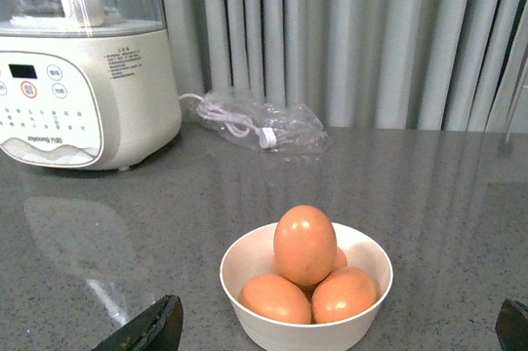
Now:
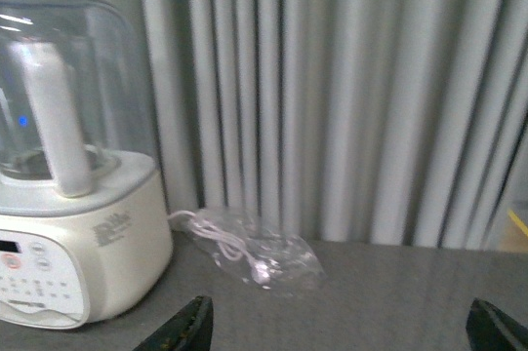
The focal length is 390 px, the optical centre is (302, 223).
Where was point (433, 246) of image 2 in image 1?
[437, 129]
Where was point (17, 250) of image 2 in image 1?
[34, 75]
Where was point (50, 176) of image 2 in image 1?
[63, 14]
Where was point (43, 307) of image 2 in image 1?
[60, 142]
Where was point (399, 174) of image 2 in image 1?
[402, 48]
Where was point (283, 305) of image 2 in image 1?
[291, 163]
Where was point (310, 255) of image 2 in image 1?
[317, 121]
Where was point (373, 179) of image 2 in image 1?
[376, 61]
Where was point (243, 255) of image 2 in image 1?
[250, 130]
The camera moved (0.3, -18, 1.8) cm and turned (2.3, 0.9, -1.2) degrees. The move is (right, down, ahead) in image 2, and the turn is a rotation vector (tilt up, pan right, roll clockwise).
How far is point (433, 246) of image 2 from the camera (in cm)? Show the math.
Same point in image 1: (437, 129)
Lens distortion: small
With the camera's turn undone = (437, 129) rotated by (-2.3, -0.9, 1.2) degrees = (431, 149)
Parallax in y = 149 - 246 = -97 px
Pixels from centre = 149 - 223 = -74 px
Depth = (focal length × move down - pixels from centre × move ahead) / parallax = (390 × (-18) - (-74) × 1.8) / (-97) = (-7020 - (-133.2)) / (-97) = -6886.8 / (-97) = 71.0 cm
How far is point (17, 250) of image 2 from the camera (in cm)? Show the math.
Same point in image 1: (34, 75)
Lens distortion: small
With the camera's turn undone = (34, 75) rotated by (-2.3, -0.9, 1.2) degrees = (32, 86)
Parallax in y = 86 - 250 = -164 px
Pixels from centre = 86 - 223 = -137 px
Depth = (focal length × move down - pixels from centre × move ahead) / parallax = (390 × (-18) - (-137) × 1.8) / (-164) = (-7020 - (-246.6)) / (-164) = -6773.4 / (-164) = 41.3 cm
